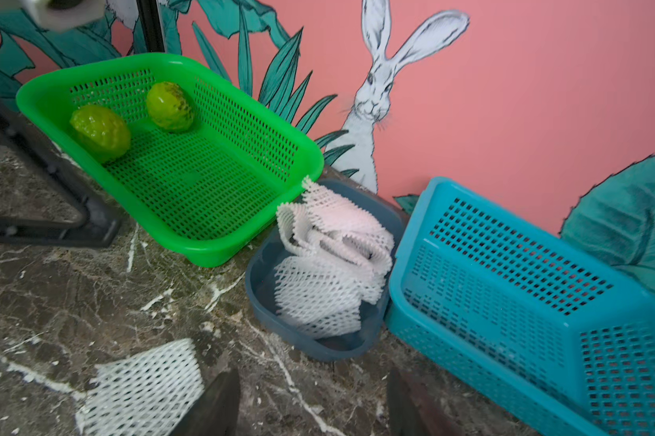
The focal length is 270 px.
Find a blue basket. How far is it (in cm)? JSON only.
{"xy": [544, 327], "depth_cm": 43.6}
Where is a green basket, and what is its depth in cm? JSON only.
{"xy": [201, 183], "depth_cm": 43.8}
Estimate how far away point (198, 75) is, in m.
0.470
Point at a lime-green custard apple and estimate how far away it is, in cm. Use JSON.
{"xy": [172, 114], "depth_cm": 45.4}
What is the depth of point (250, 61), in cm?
54.6
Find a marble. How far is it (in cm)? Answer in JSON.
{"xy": [40, 313], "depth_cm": 29.0}
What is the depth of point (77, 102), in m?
0.394
